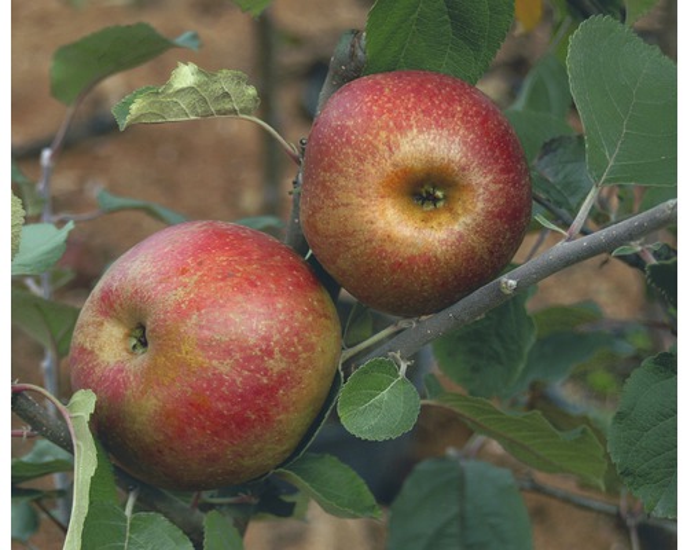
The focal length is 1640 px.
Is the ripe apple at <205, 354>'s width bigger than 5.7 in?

no

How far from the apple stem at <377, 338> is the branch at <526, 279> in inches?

about 2.3 in

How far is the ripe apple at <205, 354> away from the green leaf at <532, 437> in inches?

about 4.9 in

